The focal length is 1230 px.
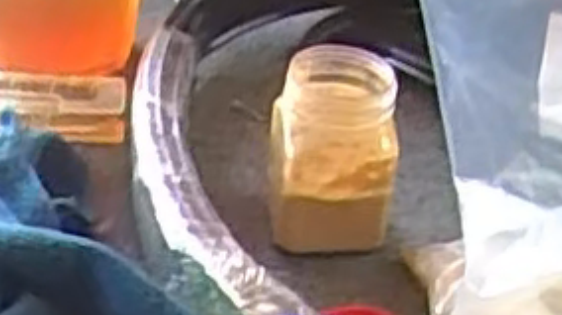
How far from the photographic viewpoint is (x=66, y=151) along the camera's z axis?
1.825ft

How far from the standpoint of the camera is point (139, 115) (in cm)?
52.6

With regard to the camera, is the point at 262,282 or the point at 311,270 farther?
the point at 311,270

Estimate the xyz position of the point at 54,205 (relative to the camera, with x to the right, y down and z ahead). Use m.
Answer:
(-0.090, 0.019, 0.495)

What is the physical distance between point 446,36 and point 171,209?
0.124 m

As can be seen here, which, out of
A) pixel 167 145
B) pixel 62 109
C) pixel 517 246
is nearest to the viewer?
pixel 517 246

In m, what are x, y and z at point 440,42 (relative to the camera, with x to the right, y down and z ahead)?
(0.057, -0.041, 0.436)

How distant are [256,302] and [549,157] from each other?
129 millimetres

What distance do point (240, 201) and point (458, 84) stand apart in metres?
0.166

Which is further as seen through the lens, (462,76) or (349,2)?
(349,2)

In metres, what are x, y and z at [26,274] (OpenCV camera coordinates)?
(-0.089, 0.041, 0.436)

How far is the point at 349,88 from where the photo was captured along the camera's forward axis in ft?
1.688

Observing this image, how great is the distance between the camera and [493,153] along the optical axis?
44.4cm

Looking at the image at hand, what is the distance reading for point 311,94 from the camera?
1.671 ft

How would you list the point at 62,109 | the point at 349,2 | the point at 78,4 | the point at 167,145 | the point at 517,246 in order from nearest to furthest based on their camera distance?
1. the point at 517,246
2. the point at 167,145
3. the point at 62,109
4. the point at 78,4
5. the point at 349,2

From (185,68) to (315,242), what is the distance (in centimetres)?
11.1

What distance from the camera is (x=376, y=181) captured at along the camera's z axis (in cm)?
51.0

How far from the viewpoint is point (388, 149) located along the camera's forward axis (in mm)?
504

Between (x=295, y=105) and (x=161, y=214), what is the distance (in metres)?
0.075

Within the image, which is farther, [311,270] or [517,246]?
[311,270]

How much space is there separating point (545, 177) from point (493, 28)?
97 mm

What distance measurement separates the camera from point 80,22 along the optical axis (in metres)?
0.634

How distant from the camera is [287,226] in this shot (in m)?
0.532
